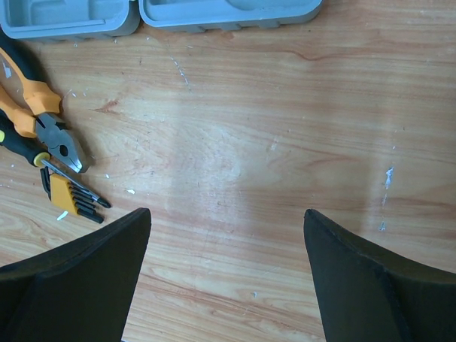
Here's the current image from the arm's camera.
What's the sideways correction so the jaws line up with the pliers at pixel (x=41, y=123)?
Just about 15.7 centimetres left.
I need the approach-axis distance from the fingertips to the pliers at pixel (x=41, y=123).
The pliers at pixel (x=41, y=123): 10.8 centimetres.
